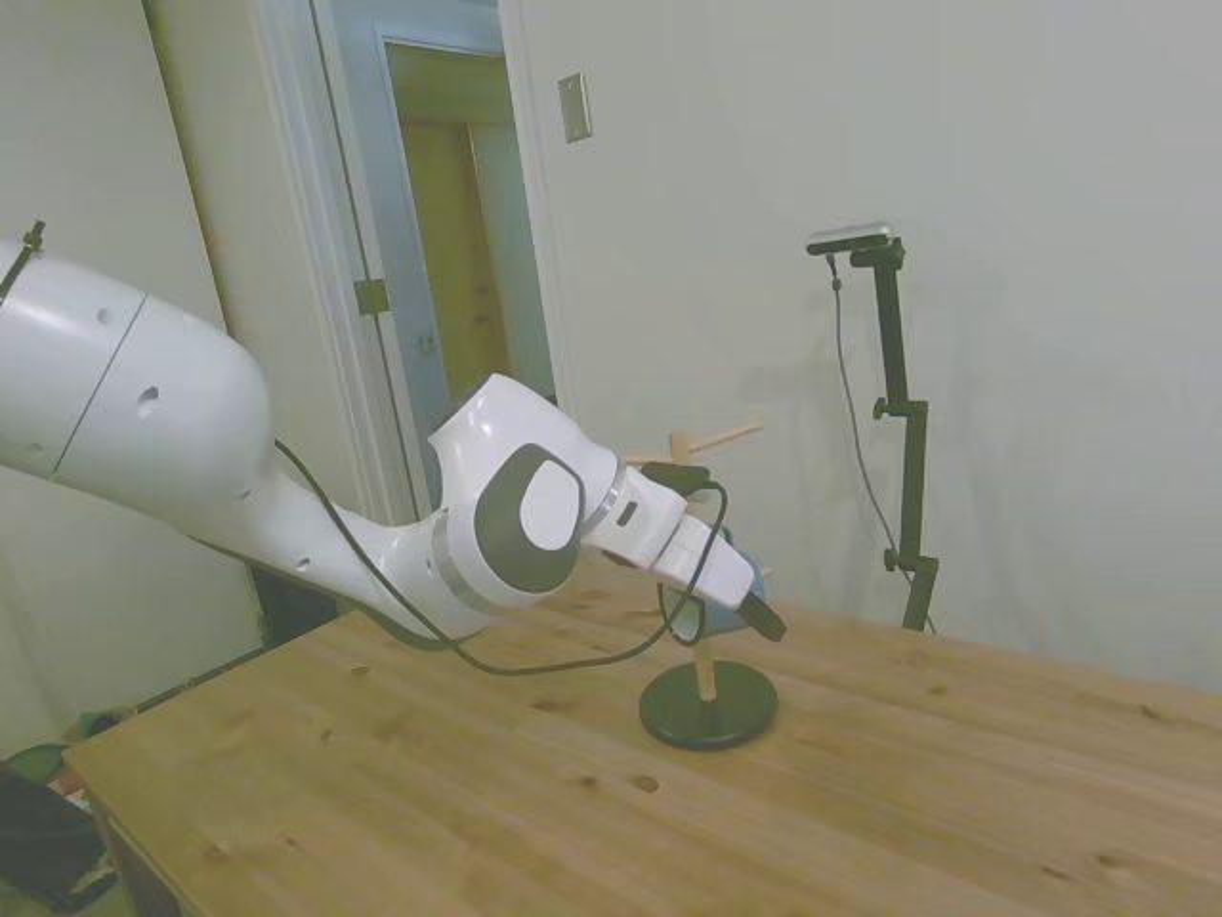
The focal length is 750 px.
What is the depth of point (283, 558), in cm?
50.8
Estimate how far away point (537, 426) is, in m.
0.561
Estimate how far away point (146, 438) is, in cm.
37.4
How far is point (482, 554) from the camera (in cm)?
49.0
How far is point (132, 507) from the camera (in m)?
0.410
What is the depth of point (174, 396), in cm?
37.9
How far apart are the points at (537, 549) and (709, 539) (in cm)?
14.1
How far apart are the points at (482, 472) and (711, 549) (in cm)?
18.1
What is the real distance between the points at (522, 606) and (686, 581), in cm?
12.5
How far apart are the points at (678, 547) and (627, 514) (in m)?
0.047
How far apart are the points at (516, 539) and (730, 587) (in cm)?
17.9
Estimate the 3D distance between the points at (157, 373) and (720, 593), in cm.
39.4
